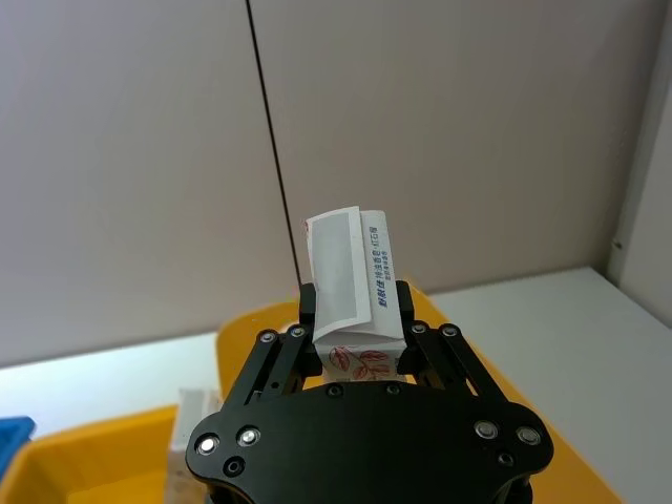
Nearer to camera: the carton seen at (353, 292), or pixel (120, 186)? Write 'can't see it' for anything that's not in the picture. The carton seen at (353, 292).
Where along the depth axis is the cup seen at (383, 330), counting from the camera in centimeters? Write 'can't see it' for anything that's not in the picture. can't see it
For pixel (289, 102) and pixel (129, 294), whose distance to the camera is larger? Pixel (129, 294).
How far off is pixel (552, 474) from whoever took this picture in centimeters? Roughly 22.7 cm.
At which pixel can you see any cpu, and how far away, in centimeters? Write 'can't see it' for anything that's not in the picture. can't see it
